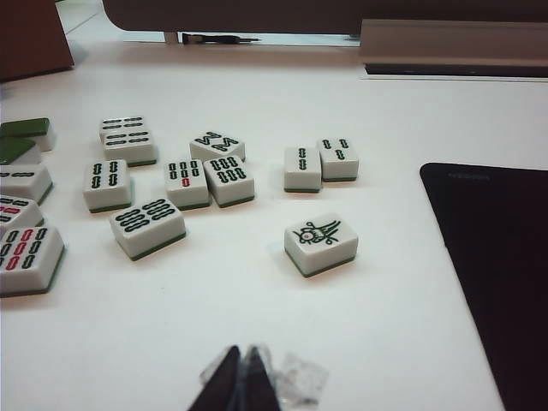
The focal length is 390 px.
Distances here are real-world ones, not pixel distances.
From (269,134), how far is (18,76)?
0.389m

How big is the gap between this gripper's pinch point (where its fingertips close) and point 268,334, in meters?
0.142

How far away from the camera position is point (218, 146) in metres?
0.363

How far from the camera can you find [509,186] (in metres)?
0.354

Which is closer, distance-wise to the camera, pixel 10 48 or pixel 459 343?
pixel 459 343

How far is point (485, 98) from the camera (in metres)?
0.519

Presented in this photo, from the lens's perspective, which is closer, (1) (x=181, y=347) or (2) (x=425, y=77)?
(1) (x=181, y=347)

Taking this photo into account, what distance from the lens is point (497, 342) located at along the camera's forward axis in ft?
0.749

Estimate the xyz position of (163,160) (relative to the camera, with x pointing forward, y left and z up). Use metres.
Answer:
(0.383, 0.116, 0.045)

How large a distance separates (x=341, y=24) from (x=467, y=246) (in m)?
0.496

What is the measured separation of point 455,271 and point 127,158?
29.6 cm

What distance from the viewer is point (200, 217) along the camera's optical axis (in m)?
0.315

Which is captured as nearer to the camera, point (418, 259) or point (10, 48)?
point (418, 259)

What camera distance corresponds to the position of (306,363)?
0.218 meters

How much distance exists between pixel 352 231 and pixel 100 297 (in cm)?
17.2

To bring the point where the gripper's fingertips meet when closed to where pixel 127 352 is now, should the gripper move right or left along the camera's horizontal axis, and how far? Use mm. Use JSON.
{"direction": "left", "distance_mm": 78}

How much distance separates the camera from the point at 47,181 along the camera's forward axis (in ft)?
1.101

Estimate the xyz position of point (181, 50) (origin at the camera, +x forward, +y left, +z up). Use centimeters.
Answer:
(65.4, 16.8, 26.1)

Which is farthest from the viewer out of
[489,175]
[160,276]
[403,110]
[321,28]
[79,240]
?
[321,28]

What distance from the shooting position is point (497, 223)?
31.3 cm

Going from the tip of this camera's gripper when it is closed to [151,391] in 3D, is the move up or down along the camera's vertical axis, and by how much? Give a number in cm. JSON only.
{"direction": "down", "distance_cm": 5.9}

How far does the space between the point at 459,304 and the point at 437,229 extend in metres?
0.074

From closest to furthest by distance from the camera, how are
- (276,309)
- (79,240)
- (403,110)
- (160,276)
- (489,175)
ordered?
(276,309) → (160,276) → (79,240) → (489,175) → (403,110)

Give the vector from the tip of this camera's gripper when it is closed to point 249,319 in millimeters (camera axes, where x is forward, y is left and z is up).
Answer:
(144, 10, -32)

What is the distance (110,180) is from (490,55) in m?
0.632

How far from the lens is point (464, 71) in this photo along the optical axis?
60.2 cm

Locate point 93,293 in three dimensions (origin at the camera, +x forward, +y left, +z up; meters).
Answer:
(0.253, 0.122, -0.056)
